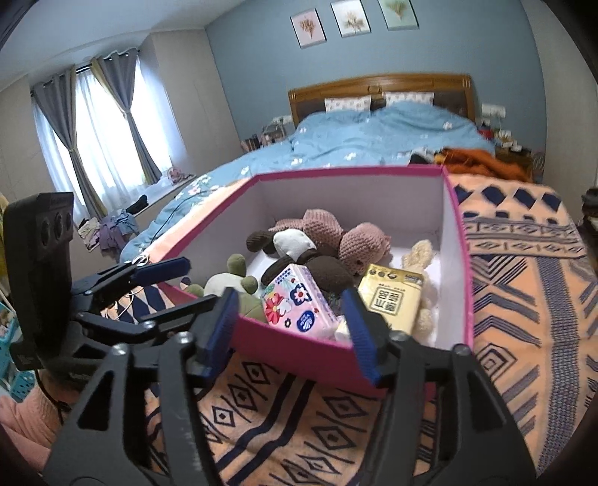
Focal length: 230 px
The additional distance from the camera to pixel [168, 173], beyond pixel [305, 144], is 0.88 metres.
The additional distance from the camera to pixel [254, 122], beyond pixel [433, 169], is 2.30 metres.
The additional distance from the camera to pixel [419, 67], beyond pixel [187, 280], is 1.05 metres.
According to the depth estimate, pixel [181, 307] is 0.11 metres from the camera.
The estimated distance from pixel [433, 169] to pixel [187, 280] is 0.33 metres.
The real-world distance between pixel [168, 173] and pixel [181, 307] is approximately 2.66 metres.
